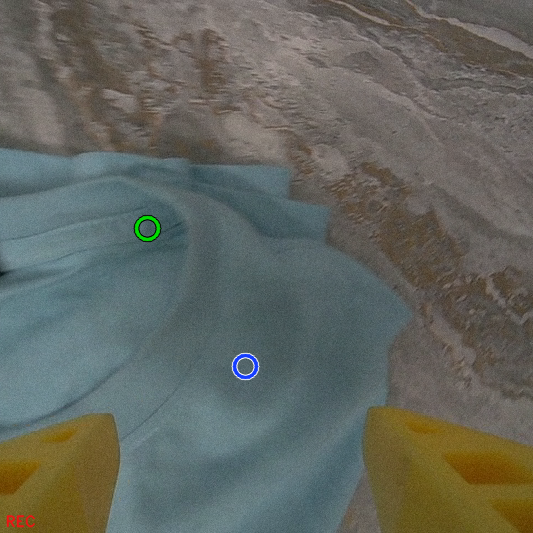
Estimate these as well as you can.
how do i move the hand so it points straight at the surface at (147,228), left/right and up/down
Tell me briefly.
3.4 centimeters to the left and 1.6 centimeters up.
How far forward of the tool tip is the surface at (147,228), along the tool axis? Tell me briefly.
The surface at (147,228) is 8.3 centimeters ahead.
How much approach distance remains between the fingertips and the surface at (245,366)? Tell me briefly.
About 5.1 centimeters along the axis.
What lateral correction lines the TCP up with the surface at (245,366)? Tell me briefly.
Something like 0.3 centimeters to the right.
